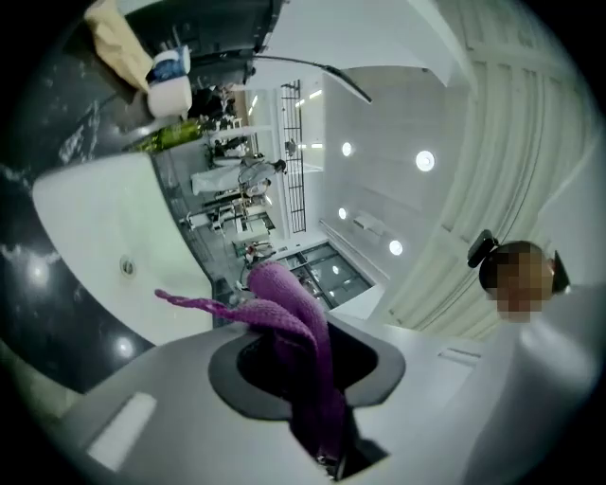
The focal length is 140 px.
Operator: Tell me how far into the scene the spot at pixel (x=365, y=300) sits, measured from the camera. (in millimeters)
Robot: That's 4299 millimeters.
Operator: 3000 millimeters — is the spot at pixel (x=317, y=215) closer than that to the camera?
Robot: No
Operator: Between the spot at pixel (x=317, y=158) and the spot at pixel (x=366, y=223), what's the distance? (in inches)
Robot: About 136.4 inches.
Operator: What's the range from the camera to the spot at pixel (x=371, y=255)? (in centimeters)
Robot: It's roughly 540.7 centimeters from the lens.
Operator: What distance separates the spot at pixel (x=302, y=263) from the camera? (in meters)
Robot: Close to 6.183 meters.
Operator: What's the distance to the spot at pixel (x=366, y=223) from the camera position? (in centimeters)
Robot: Somewhere near 503.7 centimeters.
